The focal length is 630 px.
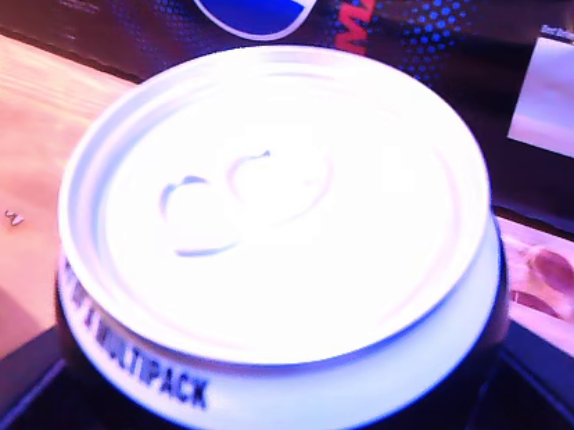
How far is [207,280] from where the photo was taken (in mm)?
72

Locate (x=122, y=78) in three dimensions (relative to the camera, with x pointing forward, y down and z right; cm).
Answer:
(28.7, -6.3, -7.6)

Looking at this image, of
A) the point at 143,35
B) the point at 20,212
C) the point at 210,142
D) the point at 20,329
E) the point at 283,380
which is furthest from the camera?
the point at 143,35

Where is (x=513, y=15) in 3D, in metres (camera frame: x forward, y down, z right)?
(0.178, -0.057, 0.065)

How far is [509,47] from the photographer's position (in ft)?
0.60

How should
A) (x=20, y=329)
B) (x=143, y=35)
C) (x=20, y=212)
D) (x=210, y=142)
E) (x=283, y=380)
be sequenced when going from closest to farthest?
(x=283, y=380), (x=210, y=142), (x=20, y=329), (x=20, y=212), (x=143, y=35)

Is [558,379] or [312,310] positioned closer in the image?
[312,310]

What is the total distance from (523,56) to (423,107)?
0.363ft

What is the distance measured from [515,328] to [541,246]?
0.12m

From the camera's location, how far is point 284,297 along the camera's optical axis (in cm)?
7.0

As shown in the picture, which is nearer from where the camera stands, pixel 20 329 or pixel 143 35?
pixel 20 329

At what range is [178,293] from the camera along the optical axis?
0.07 metres

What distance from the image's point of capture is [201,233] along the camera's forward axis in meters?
0.08

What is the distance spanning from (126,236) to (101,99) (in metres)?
0.22

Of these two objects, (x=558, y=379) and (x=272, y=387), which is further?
(x=558, y=379)

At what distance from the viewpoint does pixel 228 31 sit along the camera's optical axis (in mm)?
233

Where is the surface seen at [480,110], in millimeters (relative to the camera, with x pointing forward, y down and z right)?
(201, -34, 62)

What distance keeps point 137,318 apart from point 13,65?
0.887 feet

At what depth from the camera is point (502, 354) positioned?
0.10 meters

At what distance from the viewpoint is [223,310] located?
0.227 ft

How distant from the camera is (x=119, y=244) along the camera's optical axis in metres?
0.08
